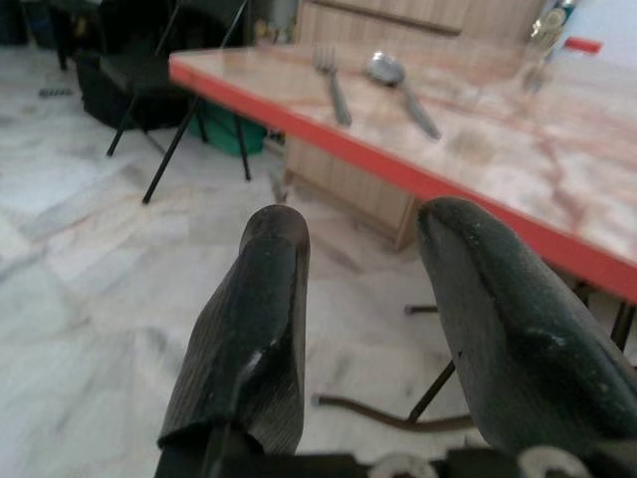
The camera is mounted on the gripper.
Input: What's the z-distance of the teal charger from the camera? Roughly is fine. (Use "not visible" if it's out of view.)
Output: not visible
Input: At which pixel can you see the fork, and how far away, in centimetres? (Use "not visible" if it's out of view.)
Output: (332, 85), 37 cm
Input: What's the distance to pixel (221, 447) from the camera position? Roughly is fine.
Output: 6 cm
